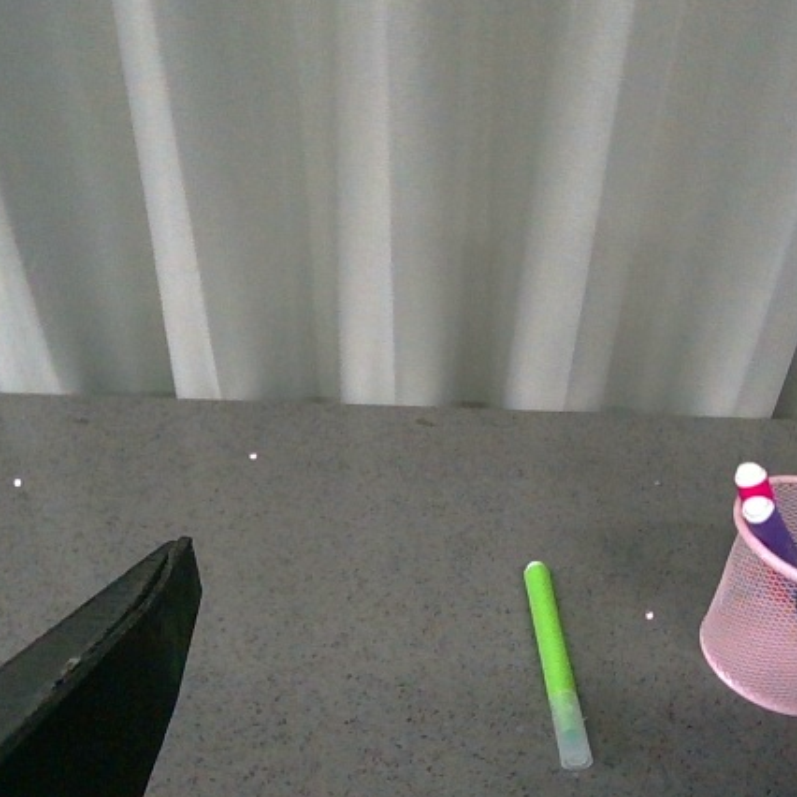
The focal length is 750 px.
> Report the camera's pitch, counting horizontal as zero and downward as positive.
30°.
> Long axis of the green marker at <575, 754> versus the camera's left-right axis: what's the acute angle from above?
89°.
